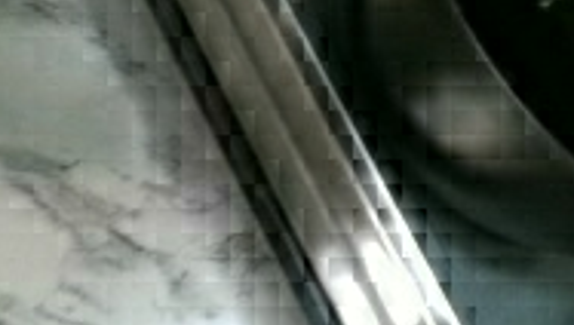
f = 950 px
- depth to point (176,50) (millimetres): 258
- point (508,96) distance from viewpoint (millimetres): 229
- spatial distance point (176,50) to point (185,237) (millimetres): 56
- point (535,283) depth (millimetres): 315
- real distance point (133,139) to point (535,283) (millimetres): 140
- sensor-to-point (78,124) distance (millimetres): 270
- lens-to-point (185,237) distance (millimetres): 276
